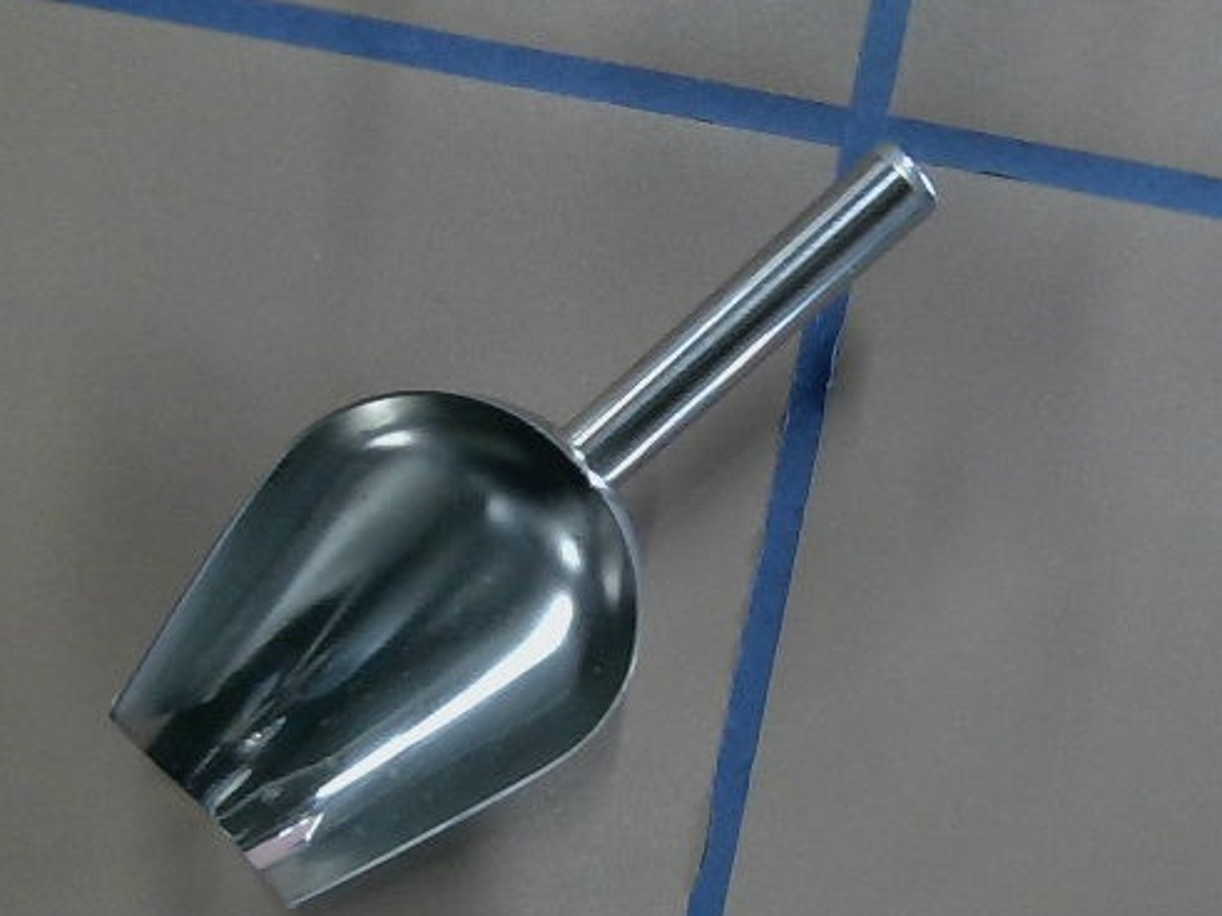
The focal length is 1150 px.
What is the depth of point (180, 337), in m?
0.300
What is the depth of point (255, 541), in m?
0.274
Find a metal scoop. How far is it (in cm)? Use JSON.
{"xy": [399, 638], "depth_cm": 28.0}
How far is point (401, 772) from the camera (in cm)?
28.7
